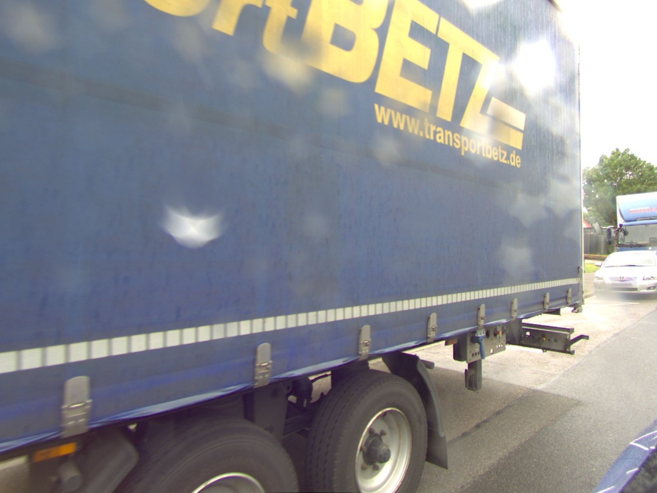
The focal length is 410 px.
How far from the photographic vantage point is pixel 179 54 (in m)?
1.20

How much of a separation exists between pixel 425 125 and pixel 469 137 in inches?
28.0

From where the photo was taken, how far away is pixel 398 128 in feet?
6.19

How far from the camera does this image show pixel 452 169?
247 centimetres

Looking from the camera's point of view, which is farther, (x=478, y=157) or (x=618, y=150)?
(x=618, y=150)

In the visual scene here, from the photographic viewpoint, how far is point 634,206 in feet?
56.1

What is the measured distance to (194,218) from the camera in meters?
1.21

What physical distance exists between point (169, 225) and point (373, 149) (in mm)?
971

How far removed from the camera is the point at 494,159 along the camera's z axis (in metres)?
2.86

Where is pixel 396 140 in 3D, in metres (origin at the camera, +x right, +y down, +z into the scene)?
(0.35, -0.53, 2.12)

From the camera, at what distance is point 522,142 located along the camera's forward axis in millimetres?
3150

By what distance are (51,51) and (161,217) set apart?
1.55ft

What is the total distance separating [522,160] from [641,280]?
12.0 metres

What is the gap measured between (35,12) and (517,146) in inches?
117

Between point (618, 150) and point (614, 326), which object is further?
point (618, 150)

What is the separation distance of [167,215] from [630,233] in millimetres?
21119

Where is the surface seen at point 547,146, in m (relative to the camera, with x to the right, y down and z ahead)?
(1.84, -0.82, 3.50)

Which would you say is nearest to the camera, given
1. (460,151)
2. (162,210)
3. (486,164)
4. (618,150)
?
(162,210)

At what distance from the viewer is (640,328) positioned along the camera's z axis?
765cm

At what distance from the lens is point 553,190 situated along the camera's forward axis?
11.7 feet

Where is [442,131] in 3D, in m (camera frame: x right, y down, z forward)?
(0.66, -0.65, 2.39)

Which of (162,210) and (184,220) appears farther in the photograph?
(184,220)

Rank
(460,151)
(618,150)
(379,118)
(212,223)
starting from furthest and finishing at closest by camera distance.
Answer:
(618,150) → (460,151) → (379,118) → (212,223)
